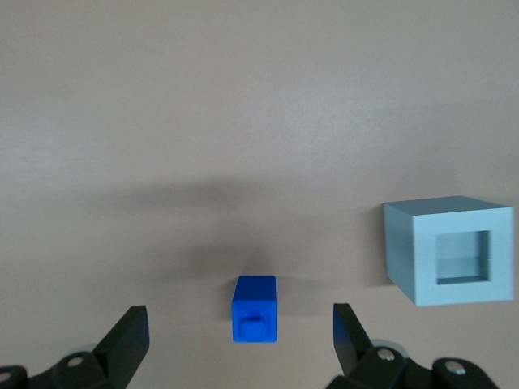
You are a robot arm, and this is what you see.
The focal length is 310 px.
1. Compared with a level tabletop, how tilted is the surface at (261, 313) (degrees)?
8 degrees.
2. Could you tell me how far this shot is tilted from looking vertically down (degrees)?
7 degrees.
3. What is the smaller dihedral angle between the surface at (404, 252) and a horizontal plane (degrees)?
88 degrees.
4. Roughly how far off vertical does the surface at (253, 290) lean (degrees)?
1 degree.
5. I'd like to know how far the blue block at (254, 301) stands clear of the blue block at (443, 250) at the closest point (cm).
12.7 centimetres.
